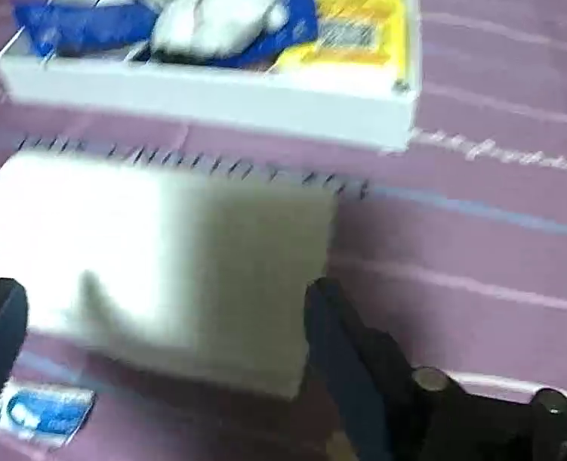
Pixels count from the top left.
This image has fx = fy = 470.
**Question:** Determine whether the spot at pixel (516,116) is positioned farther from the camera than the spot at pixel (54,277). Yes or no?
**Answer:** yes

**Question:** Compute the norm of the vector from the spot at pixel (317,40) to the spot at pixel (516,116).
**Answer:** The actual distance between the spot at pixel (317,40) and the spot at pixel (516,116) is close to 14.0 cm.

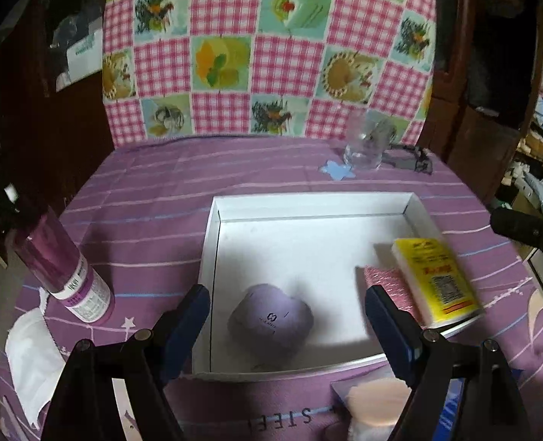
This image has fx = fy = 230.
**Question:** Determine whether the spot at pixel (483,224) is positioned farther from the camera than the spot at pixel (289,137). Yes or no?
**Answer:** no

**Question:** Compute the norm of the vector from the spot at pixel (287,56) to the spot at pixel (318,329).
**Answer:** The actual distance between the spot at pixel (287,56) and the spot at pixel (318,329) is close to 42.9 cm.

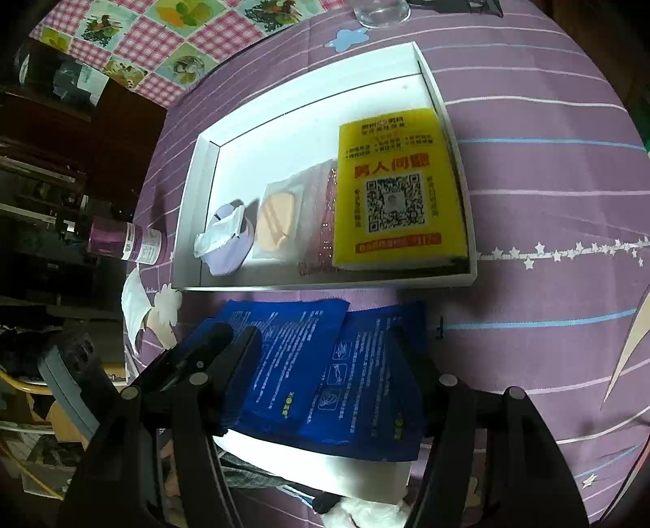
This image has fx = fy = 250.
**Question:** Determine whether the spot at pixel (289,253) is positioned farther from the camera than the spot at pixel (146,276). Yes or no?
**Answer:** no

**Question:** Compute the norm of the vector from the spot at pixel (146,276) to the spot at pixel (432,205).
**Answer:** The actual distance between the spot at pixel (146,276) and the spot at pixel (432,205) is close to 44.5 cm.

